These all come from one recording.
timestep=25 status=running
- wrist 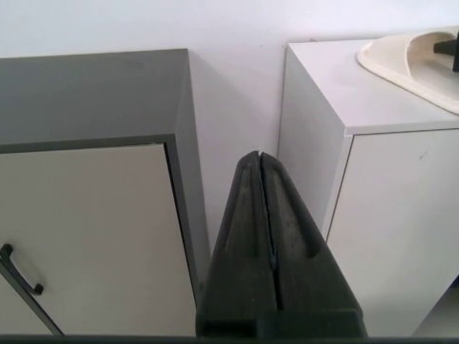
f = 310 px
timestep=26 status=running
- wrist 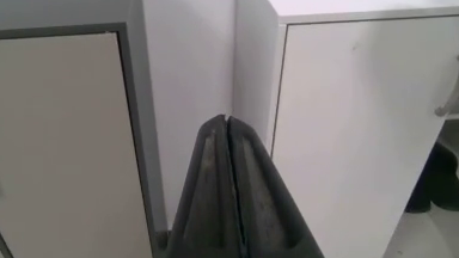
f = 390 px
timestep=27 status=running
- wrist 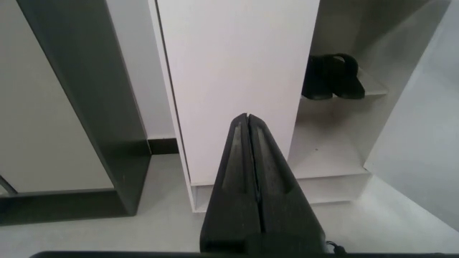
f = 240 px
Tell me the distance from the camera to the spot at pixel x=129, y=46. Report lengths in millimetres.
654 mm
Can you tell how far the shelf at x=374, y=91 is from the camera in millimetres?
565 mm
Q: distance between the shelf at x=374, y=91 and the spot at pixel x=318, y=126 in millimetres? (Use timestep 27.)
237 mm
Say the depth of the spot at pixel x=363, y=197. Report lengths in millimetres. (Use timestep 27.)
756 mm
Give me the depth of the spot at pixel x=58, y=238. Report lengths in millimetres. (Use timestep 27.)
657 mm
